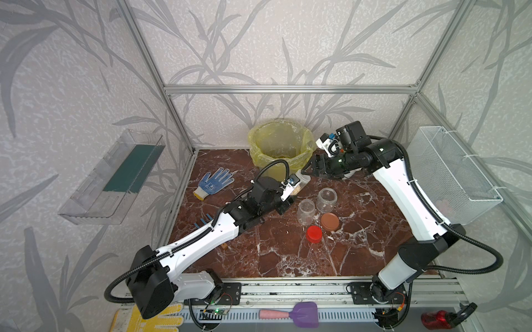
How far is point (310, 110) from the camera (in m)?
1.086
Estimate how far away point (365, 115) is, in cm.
110.7
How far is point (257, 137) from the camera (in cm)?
90.8
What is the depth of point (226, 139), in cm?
122.3
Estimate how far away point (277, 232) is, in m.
0.907
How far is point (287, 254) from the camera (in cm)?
84.3
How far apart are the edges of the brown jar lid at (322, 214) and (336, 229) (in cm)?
8.7
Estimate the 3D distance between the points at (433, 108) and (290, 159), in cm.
66.7
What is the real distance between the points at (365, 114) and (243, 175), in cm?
74.0
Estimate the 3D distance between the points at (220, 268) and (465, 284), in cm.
92.4
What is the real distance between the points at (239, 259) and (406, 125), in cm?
106.2
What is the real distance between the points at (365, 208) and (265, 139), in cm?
58.5
